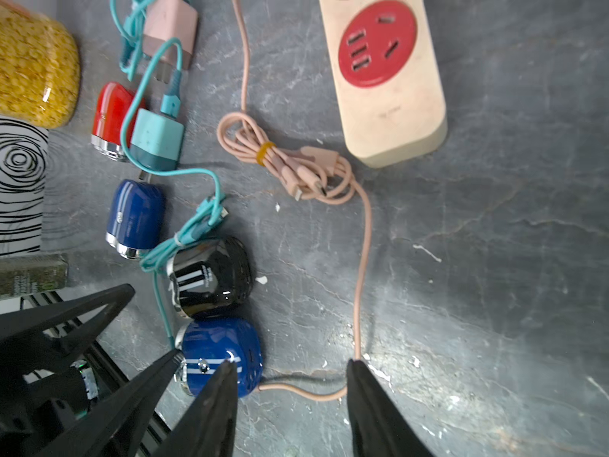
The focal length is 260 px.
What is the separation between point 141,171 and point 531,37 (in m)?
0.322

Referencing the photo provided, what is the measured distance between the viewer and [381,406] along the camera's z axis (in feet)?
0.233

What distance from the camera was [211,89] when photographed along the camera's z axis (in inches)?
8.60

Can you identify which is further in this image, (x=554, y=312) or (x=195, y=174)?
(x=195, y=174)

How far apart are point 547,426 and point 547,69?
15.0 cm

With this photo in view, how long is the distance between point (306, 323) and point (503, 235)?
123 mm

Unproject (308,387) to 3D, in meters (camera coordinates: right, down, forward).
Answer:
(0.002, 0.105, 0.183)

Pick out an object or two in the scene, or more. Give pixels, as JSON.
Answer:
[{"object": "blue shaver", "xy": [222, 356]}]

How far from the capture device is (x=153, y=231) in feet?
0.803

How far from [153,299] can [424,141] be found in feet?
0.933

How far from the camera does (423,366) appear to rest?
14.7 cm

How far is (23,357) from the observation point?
0.153 m

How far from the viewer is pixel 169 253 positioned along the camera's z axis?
221 mm

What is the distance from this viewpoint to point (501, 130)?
0.128 meters

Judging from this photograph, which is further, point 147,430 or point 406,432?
point 147,430

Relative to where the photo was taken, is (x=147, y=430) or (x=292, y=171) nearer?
(x=292, y=171)

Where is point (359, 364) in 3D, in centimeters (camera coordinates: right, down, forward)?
(1.8, 4.4, 9.0)

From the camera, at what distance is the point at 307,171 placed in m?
0.153
